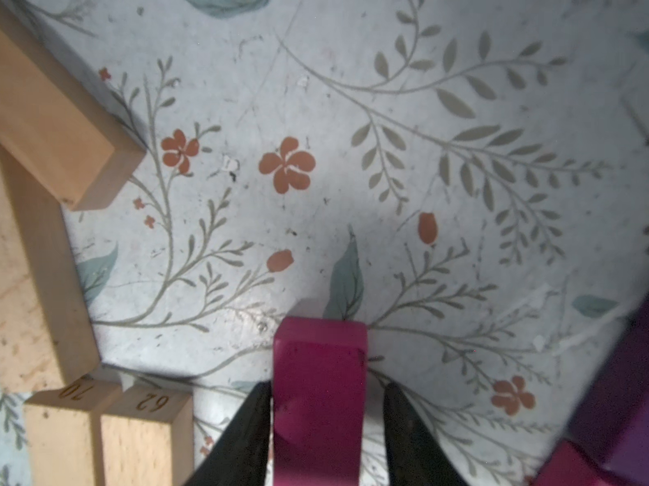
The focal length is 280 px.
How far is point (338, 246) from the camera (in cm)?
9.2
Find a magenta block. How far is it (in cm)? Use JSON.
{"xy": [318, 347], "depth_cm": 7.9}
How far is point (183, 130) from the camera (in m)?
0.090
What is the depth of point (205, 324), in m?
0.100
